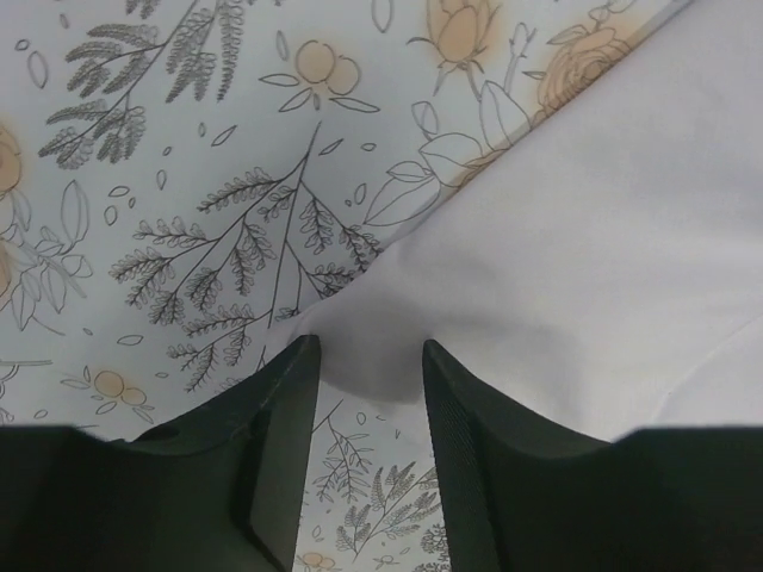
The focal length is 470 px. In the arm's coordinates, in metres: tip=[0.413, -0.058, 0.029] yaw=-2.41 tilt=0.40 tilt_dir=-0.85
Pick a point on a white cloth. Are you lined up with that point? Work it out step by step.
White cloth: pixel (589, 277)
Where the gripper would land: (367, 338)
Error right in the picture ≈ 0.068 m
Error up in the picture ≈ 0.023 m
Picture right, in the arm's axes = (cos(yaw), sin(yaw)) = (cos(-2.41), sin(-2.41)) = (-0.744, -0.668)
Picture up, in the arm's axes = (-sin(yaw), cos(yaw)) = (0.668, -0.744)
Move = error right × picture right + error up × picture up = 0.068 × (-0.744, -0.668) + 0.023 × (0.668, -0.744) = (-0.035, -0.063) m
New position = tip + move = (0.413, -0.058) + (-0.035, -0.063) = (0.378, -0.121) m
Distance to move = √((-0.035)² + (-0.063)²) = 0.072 m
Lined up (within 0.02 m)? 0.072 ≥ 0.02, so no
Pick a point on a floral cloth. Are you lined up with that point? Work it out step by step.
Floral cloth: pixel (212, 160)
Where the gripper would land: (367, 338)
Error right in the picture ≈ -0.045 m
Error up in the picture ≈ 0.056 m
Picture right, in the arm's axes = (cos(yaw), sin(yaw)) = (cos(-2.41), sin(-2.41)) = (-0.744, -0.668)
Picture up, in the arm's axes = (-sin(yaw), cos(yaw)) = (0.668, -0.744)
Move = error right × picture right + error up × picture up = -0.045 × (-0.744, -0.668) + 0.056 × (0.668, -0.744) = (0.071, -0.012) m
New position = tip + move = (0.413, -0.058) + (0.071, -0.012) = (0.484, -0.070) m
Distance to move = √(0.071² + (-0.012)²) = 0.072 m
Lined up (within 0.02 m)? 0.072 ≥ 0.02, so no
